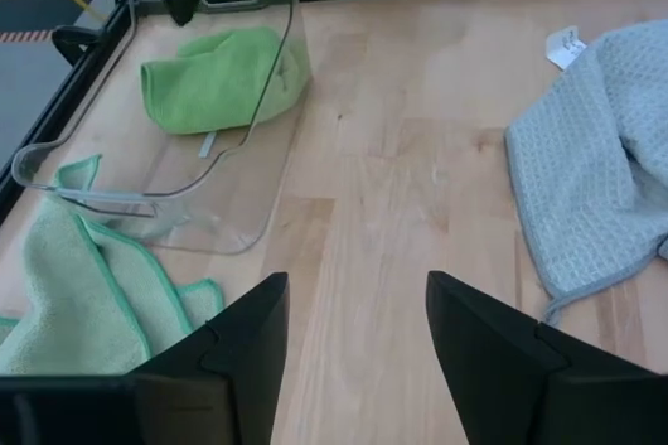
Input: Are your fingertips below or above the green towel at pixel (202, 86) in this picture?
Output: below
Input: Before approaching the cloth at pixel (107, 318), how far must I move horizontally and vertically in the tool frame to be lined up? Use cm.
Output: 17.3 cm to the left / 11.8 cm down
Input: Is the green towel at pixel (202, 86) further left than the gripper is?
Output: yes
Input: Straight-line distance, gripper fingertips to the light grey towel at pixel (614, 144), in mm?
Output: about 263 mm
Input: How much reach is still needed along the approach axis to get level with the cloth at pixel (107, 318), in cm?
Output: about 16.6 cm
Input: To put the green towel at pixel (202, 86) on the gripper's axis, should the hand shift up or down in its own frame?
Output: up
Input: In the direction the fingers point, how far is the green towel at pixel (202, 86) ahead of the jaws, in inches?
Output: about 12.1 in
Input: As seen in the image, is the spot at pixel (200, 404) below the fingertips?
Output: yes
